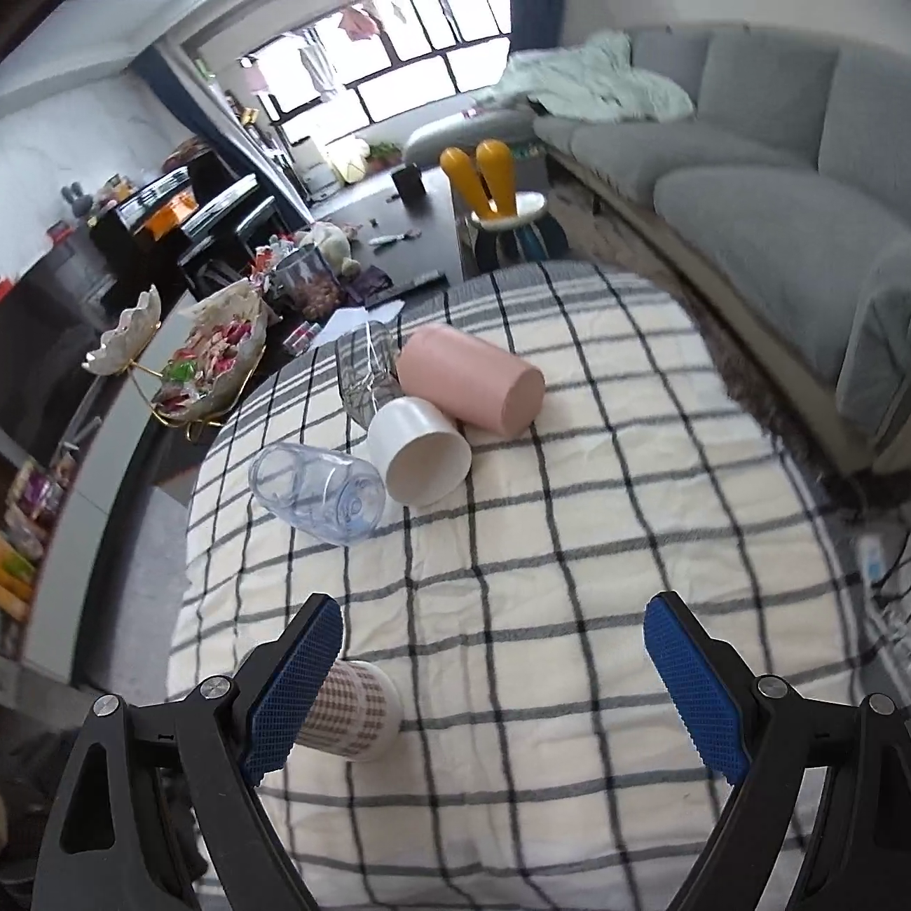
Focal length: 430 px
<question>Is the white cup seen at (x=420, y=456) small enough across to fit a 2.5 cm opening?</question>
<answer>No</answer>
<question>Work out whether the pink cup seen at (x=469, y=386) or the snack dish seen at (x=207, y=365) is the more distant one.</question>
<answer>The snack dish is the farther one.</answer>
